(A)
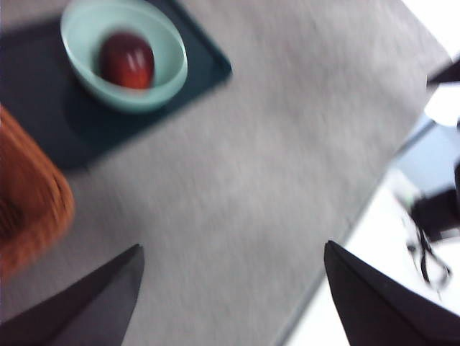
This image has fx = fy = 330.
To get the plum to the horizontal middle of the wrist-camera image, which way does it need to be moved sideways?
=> right
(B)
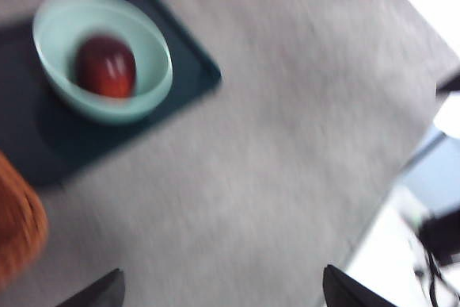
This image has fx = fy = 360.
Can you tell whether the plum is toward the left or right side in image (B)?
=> left
